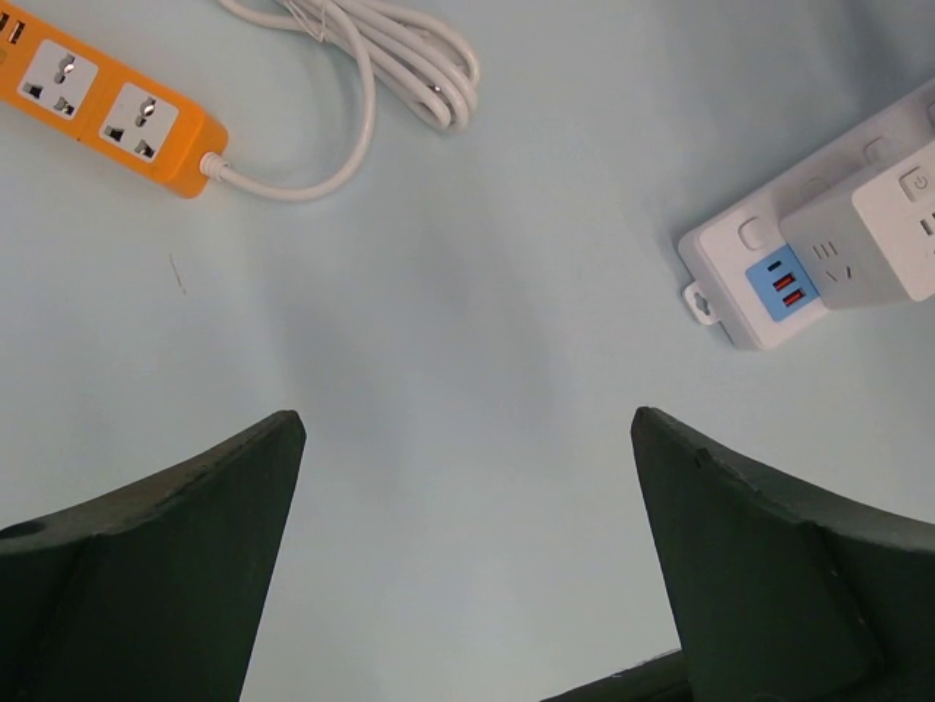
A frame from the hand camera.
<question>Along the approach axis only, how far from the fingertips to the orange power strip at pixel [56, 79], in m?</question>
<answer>0.228 metres</answer>
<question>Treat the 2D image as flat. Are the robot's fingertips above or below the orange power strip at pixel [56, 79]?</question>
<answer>below</answer>
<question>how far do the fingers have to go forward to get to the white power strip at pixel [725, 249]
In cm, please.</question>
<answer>16.0 centimetres</answer>
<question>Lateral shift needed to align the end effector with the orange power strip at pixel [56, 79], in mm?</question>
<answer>left 221 millimetres</answer>
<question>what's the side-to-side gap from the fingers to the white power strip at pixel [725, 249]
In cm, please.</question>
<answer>right 14.5 centimetres</answer>
